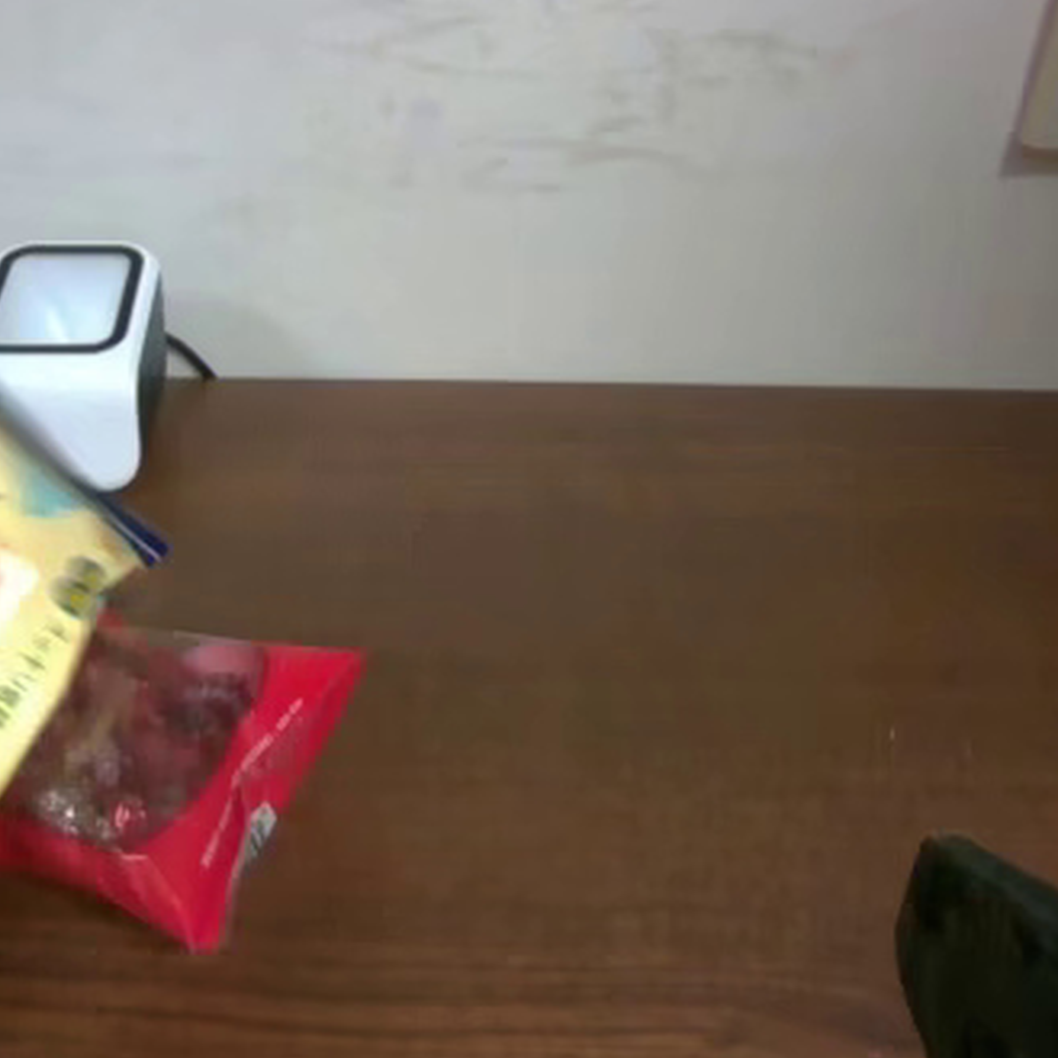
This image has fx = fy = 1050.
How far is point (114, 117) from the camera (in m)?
0.553
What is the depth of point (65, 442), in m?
0.487
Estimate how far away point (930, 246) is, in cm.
58.0
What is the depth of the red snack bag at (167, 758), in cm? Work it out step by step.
Physical span ≈ 8.3 cm
Edges: (96, 893), (230, 640)
Span in pixels = √((230 − 96)² + (893 − 640)²) = 286 px
Depth = focal length × physical span / span in pixels = 1050 × 8.3 / 286 = 30.5 cm
